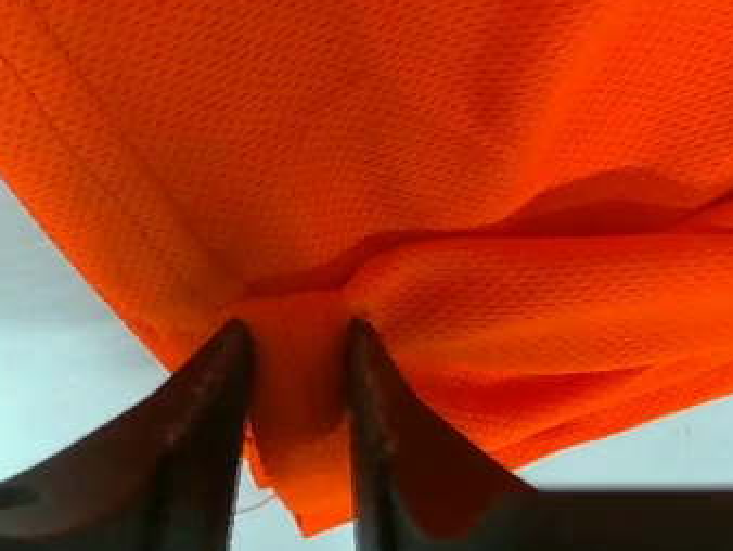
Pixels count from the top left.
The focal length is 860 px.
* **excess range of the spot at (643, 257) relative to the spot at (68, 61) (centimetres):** 3.7
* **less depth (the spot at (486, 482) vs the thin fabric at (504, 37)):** spot at (486, 482)
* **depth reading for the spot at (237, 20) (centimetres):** 10.8
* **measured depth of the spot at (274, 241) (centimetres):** 13.6
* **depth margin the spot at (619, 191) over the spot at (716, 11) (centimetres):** 2.3
